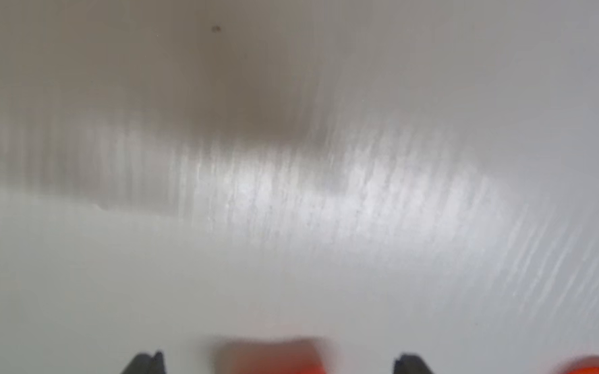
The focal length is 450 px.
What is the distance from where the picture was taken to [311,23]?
3.98 inches

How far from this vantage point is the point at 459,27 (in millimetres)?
105

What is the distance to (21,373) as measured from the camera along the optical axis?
0.147 metres

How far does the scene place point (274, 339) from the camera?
0.150m

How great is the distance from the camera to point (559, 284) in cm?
14.9

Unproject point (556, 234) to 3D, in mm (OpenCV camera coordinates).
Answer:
(75, 12, 139)

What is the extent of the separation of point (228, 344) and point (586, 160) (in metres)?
0.116

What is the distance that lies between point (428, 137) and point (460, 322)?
6.5 centimetres

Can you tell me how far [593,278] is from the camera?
0.491 ft

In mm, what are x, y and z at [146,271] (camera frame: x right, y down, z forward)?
(-44, 22, 132)

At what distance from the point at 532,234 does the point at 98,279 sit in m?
0.127

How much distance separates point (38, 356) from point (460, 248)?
13.2cm

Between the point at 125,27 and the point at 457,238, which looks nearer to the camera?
the point at 125,27

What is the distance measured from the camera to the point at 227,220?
0.126 meters

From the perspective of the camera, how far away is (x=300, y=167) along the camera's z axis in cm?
12.0

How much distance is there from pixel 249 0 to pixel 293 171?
0.043 m

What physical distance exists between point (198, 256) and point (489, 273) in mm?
88

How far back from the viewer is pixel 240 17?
0.325 feet

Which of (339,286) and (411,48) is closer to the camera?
(411,48)

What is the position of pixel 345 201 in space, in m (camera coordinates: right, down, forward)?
(0.012, 0.003, 0.127)

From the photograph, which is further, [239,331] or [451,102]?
[239,331]
